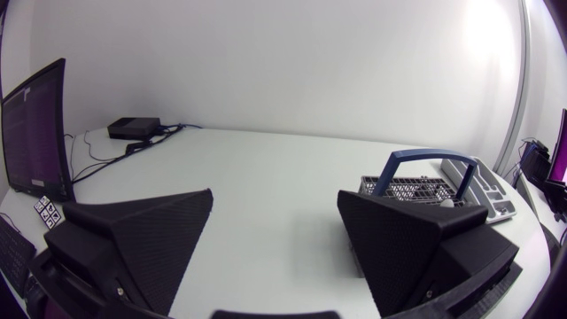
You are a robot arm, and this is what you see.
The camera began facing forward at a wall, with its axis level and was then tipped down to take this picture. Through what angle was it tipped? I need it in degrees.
31
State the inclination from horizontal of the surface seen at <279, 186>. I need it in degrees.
0
